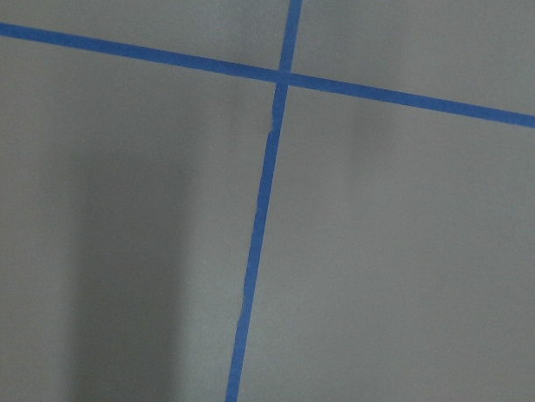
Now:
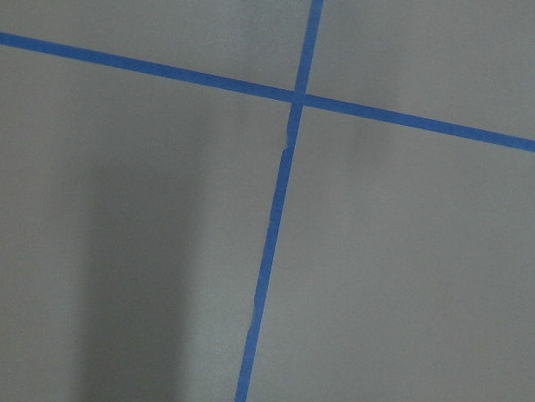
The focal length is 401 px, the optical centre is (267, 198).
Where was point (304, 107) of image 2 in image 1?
[290, 87]
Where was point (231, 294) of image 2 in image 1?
[219, 284]
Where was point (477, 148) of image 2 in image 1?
[473, 126]
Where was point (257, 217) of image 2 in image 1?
[244, 204]
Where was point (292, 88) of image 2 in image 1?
[276, 68]
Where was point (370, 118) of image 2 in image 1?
[360, 97]
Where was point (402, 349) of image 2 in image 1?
[398, 336]
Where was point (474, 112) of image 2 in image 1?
[470, 87]
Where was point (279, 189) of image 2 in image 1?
[266, 174]
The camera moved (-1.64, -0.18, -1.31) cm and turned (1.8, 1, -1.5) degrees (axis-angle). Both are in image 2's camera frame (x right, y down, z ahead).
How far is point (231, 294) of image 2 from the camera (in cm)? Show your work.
Match in image 1: (219, 284)
Lens distortion: small
With the camera's turn undone = (219, 284) rotated by (-1.8, -1, 1.5) degrees = (209, 296)
Disparity in x = 209 − 231 = -22 px
Pixels from centre = 209 − 267 = -58 px
Depth = (focal length × move right − pixels from centre × move ahead) / disparity = (401 × (-1.64) − (-58) × (-1.31)) / (-22) = (-657.64 − 75.98) / (-22) = -733.62 / (-22) = 33.3 cm
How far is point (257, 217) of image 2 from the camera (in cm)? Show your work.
Match in image 1: (244, 204)
Lens distortion: small
With the camera's turn undone = (244, 204) rotated by (-1.8, -1, 1.5) degrees = (237, 216)
Disparity in x = 237 − 257 = -20 px
Pixels from centre = 237 − 267 = -30 px
Depth = (focal length × move right − pixels from centre × move ahead) / disparity = (401 × (-1.64) − (-30) × (-1.31)) / (-20) = (-657.64 − 39.3) / (-20) = -696.94 / (-20) = 34.8 cm
